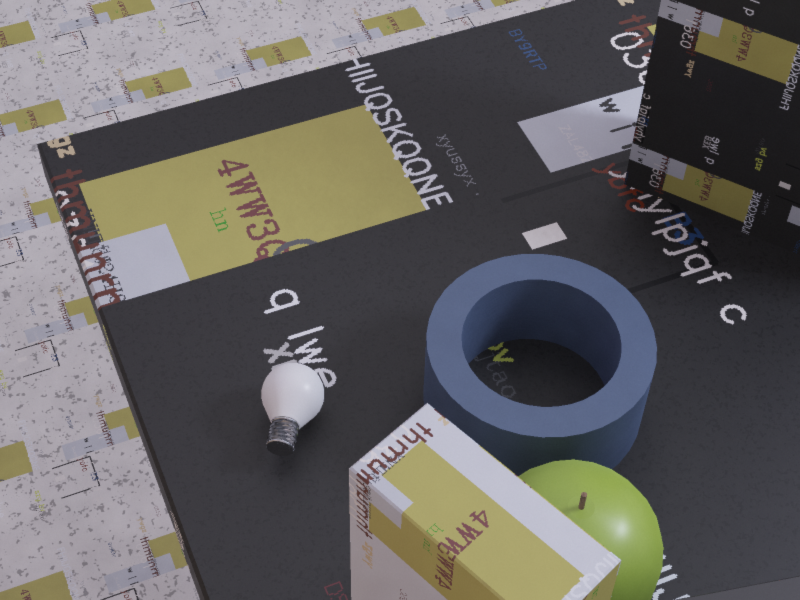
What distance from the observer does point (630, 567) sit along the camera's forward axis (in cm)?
59.1

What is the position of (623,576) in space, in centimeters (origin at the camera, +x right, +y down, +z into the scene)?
(9.2, 11.4, 58.9)

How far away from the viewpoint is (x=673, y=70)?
73.5 cm

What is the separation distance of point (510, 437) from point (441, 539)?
0.189m

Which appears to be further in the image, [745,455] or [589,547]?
[745,455]

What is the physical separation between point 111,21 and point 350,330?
1.248 m

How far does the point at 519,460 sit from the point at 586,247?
0.164m

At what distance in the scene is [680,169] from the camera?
0.781m

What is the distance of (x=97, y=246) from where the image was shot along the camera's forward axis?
0.776 metres

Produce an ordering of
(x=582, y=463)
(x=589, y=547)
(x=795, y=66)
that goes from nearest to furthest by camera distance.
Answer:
(x=589, y=547) → (x=582, y=463) → (x=795, y=66)

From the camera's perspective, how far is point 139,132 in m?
0.831

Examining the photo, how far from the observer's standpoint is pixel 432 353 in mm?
674

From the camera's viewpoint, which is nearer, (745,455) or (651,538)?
(651,538)

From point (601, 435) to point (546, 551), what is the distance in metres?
0.198

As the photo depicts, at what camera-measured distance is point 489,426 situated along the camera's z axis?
2.138ft

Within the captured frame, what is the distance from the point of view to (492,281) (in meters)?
0.703

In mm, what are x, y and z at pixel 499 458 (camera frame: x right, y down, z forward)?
(46, 74, 667)
